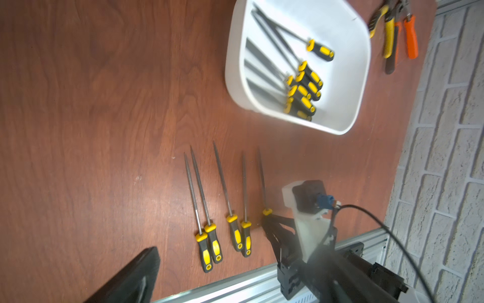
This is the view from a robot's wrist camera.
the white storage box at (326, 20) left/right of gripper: Right.
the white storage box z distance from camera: 26.7 centimeters.
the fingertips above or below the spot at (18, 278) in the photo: Above.
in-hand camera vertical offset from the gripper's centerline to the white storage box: 14.5 centimeters up.
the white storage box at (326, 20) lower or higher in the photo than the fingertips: Higher.
